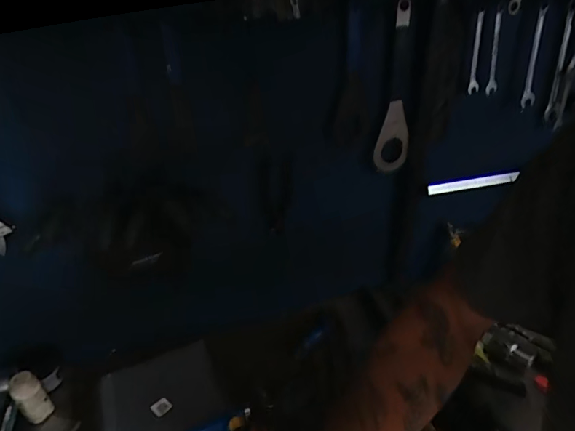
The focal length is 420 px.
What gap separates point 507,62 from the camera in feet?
2.356

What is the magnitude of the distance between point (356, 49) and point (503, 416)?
0.580 meters

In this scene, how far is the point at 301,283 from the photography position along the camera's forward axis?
830 millimetres

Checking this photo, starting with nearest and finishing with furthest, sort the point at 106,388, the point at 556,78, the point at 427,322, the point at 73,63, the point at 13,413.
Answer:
the point at 427,322 → the point at 73,63 → the point at 13,413 → the point at 106,388 → the point at 556,78

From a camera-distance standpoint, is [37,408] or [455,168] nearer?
[37,408]

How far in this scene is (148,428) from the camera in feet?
2.045

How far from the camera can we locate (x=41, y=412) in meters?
0.635

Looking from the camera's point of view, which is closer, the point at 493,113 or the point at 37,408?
the point at 37,408

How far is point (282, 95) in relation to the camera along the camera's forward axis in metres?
0.617

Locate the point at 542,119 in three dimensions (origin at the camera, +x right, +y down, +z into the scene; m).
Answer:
(0.482, -0.182, 0.789)

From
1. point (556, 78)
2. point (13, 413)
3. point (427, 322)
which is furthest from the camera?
point (556, 78)

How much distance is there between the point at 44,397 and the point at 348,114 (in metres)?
0.656

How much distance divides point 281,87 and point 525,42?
44.4 centimetres

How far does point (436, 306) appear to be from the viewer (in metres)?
0.401

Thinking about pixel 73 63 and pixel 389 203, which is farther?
pixel 389 203

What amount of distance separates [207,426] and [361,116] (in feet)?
1.798

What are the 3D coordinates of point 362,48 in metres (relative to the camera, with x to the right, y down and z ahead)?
(0.116, -0.257, 0.637)

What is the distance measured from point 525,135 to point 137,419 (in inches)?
32.64

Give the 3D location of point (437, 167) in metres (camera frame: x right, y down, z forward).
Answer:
(0.274, -0.088, 0.761)

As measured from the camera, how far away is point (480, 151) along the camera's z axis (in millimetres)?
772

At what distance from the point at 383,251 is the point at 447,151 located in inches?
9.09

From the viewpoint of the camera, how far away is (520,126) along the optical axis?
2.543 feet

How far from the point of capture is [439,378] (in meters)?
0.369
